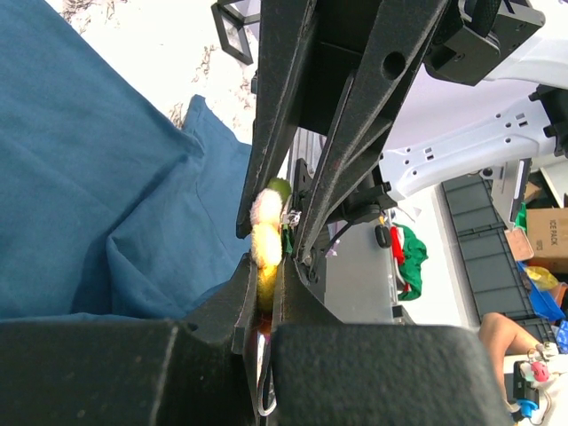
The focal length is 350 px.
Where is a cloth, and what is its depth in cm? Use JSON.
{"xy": [414, 250], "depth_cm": 121.6}
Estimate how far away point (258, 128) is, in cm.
13.4
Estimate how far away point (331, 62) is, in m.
0.16
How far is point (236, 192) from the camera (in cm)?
41.3
